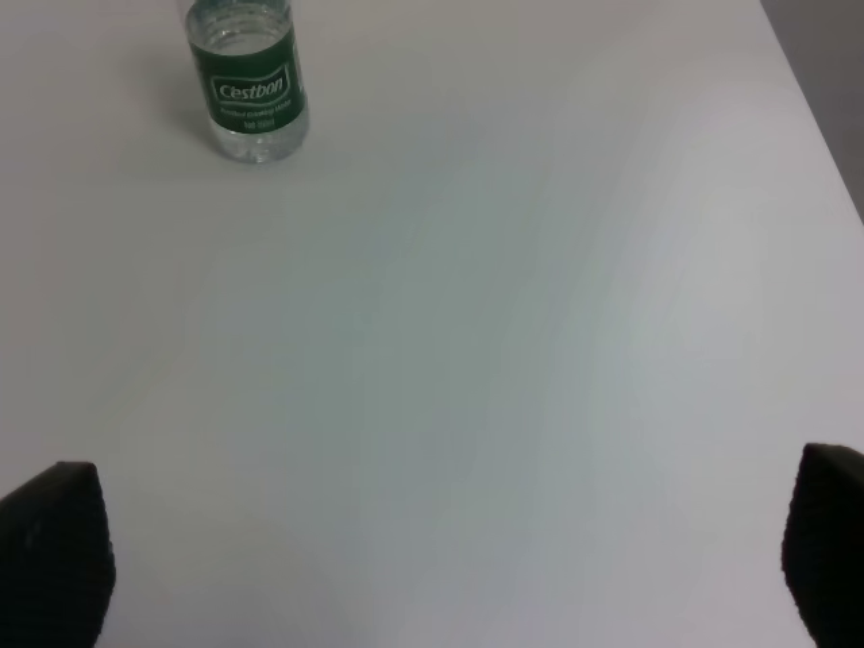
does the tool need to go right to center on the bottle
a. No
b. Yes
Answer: a.
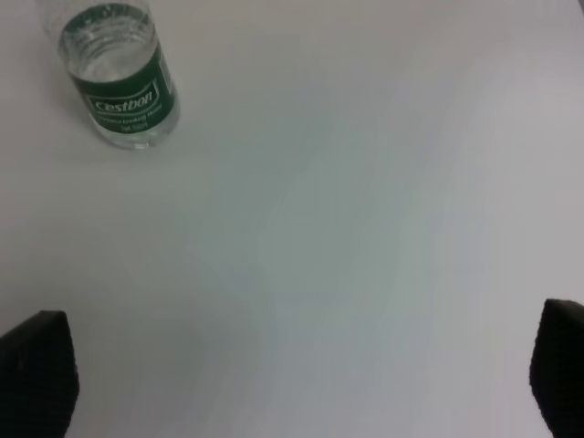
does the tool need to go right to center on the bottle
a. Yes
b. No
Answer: b.
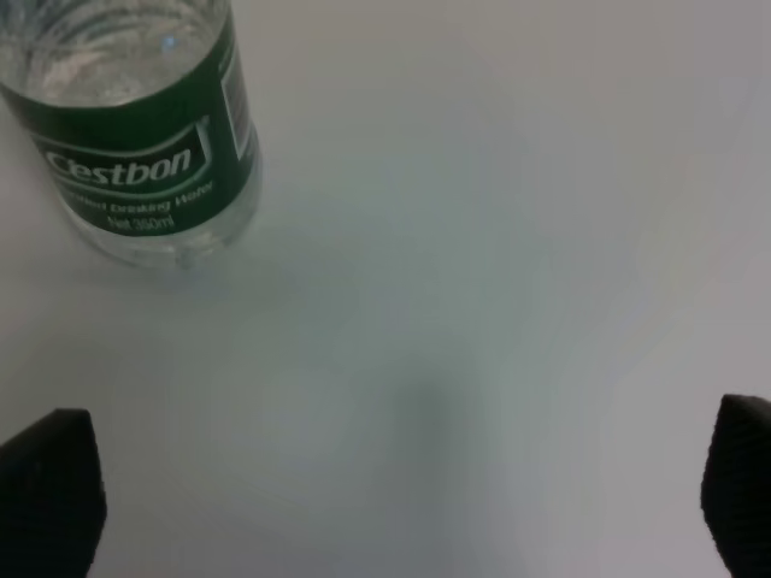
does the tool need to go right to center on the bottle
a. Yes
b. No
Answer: b.
